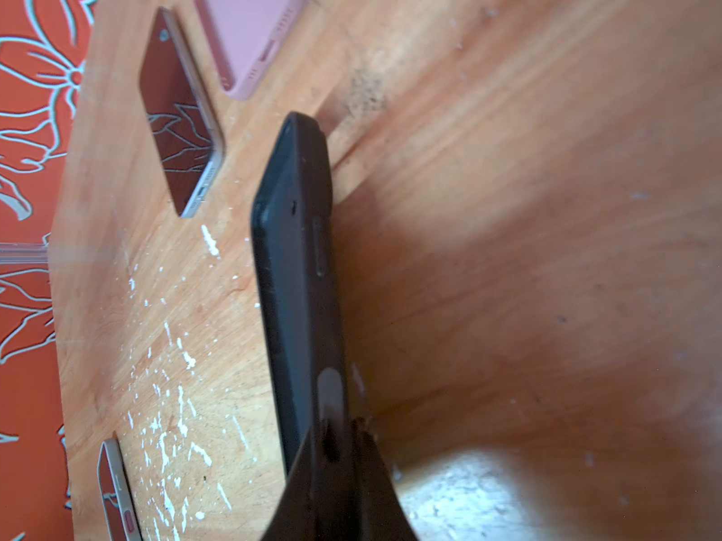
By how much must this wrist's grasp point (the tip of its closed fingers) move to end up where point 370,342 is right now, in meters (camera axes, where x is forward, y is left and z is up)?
(0.025, -0.012, 0.021)

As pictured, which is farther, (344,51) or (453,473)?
(344,51)

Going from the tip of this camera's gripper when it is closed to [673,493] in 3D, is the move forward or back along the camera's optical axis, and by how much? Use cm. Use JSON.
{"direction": "back", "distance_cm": 2.1}

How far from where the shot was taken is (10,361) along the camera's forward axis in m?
0.61

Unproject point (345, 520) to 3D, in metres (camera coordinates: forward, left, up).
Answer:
(0.067, 0.004, -0.051)

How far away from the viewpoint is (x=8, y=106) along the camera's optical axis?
17.46 inches

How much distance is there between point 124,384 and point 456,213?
40.2cm

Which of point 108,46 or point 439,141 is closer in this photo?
point 439,141

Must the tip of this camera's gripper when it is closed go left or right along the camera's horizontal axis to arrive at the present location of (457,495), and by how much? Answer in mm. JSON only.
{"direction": "right", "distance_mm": 39}

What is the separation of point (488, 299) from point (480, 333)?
1.0 cm

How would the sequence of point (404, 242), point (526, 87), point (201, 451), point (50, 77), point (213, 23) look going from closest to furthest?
point (526, 87)
point (404, 242)
point (213, 23)
point (201, 451)
point (50, 77)

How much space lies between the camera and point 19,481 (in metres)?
0.56

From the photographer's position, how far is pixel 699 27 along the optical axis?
6.9cm

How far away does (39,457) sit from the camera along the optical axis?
58.9 centimetres

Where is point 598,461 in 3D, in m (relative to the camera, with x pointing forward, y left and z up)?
(0.081, -0.058, -0.044)

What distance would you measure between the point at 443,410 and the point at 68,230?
0.71m

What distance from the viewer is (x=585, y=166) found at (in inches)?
3.19

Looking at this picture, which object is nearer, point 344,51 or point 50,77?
point 344,51

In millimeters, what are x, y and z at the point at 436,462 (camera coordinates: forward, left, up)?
(106, -25, -61)

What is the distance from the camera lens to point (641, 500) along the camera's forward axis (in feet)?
0.25

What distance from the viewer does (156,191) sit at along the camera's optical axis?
0.835 ft

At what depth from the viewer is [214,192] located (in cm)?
19.4

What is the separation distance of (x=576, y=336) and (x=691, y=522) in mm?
40

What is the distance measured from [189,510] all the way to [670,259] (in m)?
0.31

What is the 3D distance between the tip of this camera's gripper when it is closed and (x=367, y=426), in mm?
31

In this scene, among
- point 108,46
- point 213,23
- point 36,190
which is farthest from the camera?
point 36,190
